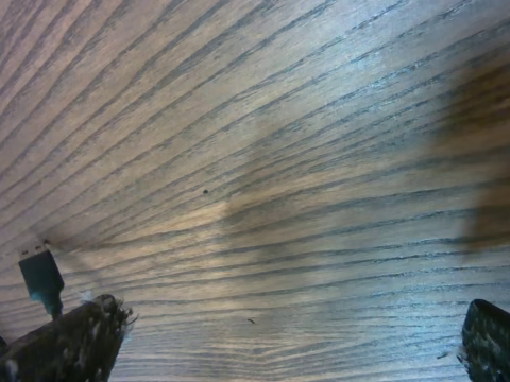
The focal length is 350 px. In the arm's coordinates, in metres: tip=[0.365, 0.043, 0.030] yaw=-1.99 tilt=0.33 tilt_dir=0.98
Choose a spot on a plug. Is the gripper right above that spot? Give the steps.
Plug: at (40, 272)
Spot straight below the gripper: (331, 247)
Error right in the image ≈ -0.156 m
Error up in the image ≈ -0.042 m
Image right, in the arm's axes = (cos(yaw), sin(yaw)) = (cos(-1.99), sin(-1.99)) = (-0.407, -0.913)
Image up, in the arm's axes = (-sin(yaw), cos(yaw)) = (0.913, -0.407)
Move = error right × image right + error up × image up = -0.156 × (-0.407, -0.913) + (-0.042) × (0.913, -0.407) = (0.025, 0.160) m
Target = tip + move = (0.365, 0.043) + (0.025, 0.160) = (0.390, 0.203) m
Length of the move = √(0.025² + 0.160²) = 0.162 m
Lined up (within 0.02 m)? 0.162 ≥ 0.02, so no
